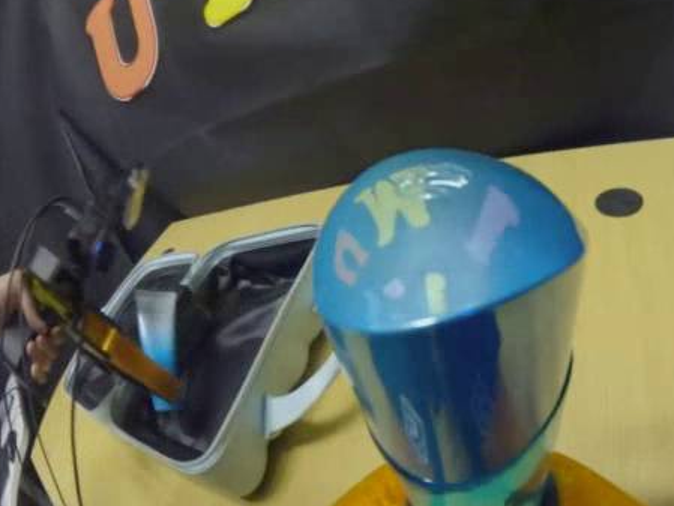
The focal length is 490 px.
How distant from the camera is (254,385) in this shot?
432 millimetres

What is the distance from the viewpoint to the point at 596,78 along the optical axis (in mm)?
598

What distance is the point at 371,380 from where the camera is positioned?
6.8 cm

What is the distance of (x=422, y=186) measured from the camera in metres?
0.068

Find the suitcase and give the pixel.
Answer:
[224, 350]

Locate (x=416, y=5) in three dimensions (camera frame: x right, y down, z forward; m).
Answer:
(0.090, -0.409, 0.629)

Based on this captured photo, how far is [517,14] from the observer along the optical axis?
58.2cm

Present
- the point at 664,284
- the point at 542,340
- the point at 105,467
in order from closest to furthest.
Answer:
the point at 542,340 → the point at 664,284 → the point at 105,467

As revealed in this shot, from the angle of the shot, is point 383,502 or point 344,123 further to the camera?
point 344,123

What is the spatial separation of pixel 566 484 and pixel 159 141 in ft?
3.451

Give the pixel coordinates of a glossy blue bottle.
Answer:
[451,335]

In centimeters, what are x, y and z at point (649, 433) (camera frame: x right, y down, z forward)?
(23.0, 15.9, 29.7)

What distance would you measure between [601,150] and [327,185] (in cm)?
49.5

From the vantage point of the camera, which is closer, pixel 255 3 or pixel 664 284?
pixel 664 284

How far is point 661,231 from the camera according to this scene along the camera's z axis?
0.455 meters

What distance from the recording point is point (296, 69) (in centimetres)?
77.3

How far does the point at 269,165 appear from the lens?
3.077ft

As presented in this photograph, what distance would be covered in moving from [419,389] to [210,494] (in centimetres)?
49.2

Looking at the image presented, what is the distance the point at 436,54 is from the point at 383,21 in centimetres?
10.0
